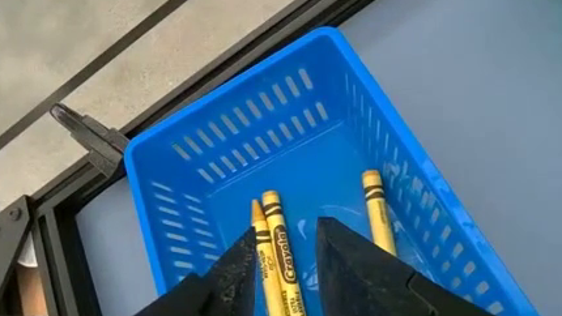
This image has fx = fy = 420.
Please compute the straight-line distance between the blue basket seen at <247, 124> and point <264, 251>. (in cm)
About 6.3 centimeters
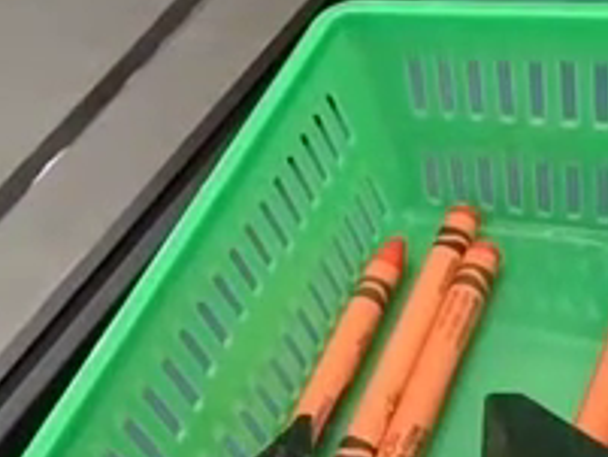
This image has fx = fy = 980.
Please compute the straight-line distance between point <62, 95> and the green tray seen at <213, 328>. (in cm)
About 178.7 centimeters
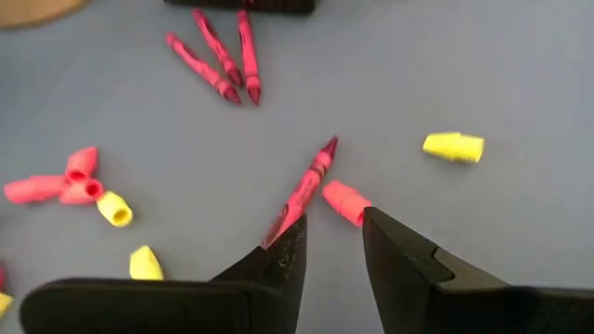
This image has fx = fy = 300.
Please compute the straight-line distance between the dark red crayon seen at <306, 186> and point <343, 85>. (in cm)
About 7.2 centimeters
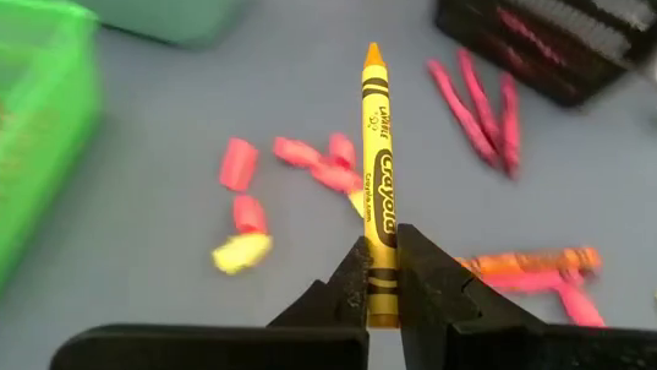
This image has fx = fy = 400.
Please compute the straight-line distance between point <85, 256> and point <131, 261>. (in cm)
About 2.1 centimeters
